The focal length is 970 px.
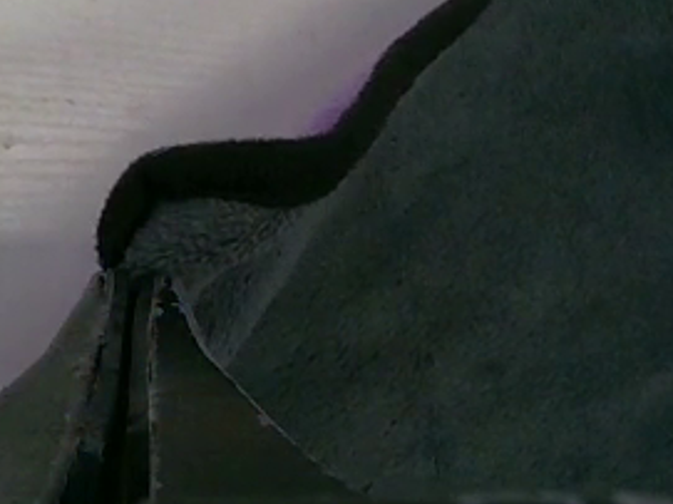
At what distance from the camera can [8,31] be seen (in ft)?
0.710

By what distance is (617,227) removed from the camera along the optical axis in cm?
30.9

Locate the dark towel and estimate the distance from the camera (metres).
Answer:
(552, 269), 0.295 metres

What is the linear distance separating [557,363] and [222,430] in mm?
218

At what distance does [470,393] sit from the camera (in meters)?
0.278

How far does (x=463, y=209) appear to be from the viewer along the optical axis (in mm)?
277

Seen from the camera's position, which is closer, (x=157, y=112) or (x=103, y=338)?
(x=103, y=338)

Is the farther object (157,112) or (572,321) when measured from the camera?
(572,321)

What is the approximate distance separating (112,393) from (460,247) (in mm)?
189

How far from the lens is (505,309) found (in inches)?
11.22

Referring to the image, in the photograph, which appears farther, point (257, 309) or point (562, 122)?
point (562, 122)

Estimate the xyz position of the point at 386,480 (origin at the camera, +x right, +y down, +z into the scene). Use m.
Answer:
(0.012, 0.058, 0.264)

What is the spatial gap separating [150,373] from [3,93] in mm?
137

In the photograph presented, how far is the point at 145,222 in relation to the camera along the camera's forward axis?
15.3 cm

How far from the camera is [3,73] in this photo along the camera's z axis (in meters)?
0.216

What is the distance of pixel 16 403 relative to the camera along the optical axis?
93 mm

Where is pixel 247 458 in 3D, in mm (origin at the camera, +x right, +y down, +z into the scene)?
(-8, 17, 82)
